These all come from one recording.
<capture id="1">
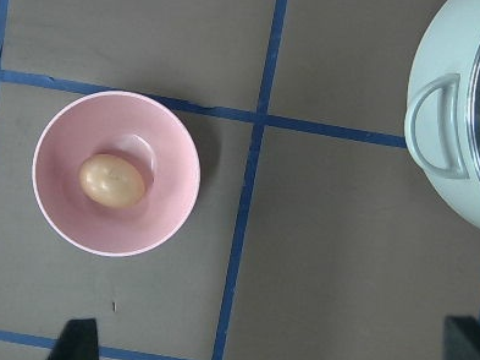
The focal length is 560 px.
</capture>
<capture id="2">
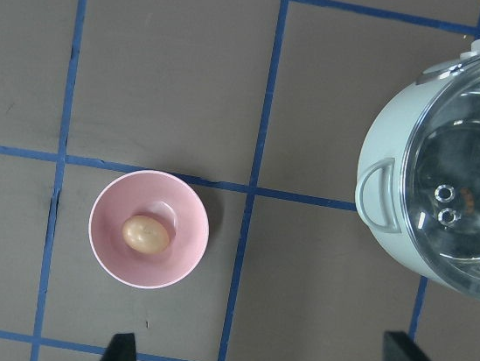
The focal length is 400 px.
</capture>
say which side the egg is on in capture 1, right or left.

left

